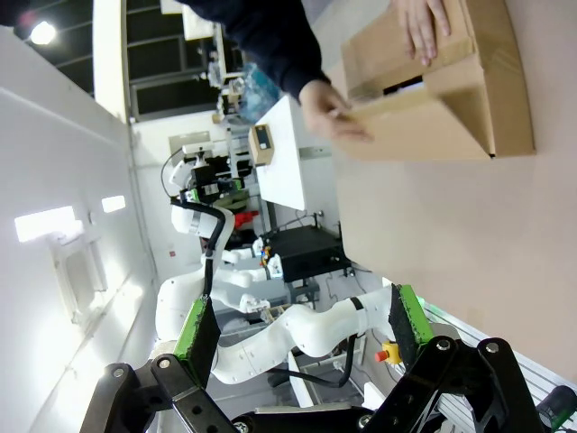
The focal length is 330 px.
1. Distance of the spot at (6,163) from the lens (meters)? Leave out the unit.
1.550
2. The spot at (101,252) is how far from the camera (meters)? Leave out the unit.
3.143
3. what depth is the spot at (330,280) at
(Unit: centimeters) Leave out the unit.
360.9
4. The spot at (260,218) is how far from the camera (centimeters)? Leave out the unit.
529.1
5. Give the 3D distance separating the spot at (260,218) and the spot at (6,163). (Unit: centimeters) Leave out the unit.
399.7
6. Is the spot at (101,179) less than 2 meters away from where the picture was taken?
no
